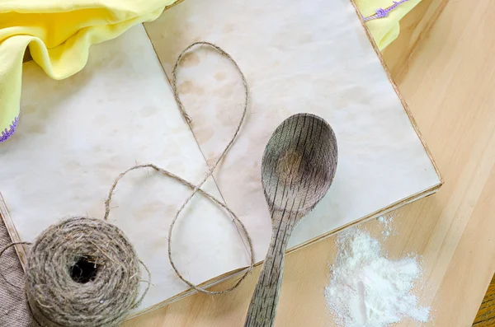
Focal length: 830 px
Need the jute twine string at pixel (205,177)'s length. Report lengths in cm. Roughly is fine. Don't use digits.

Nineteen centimetres.

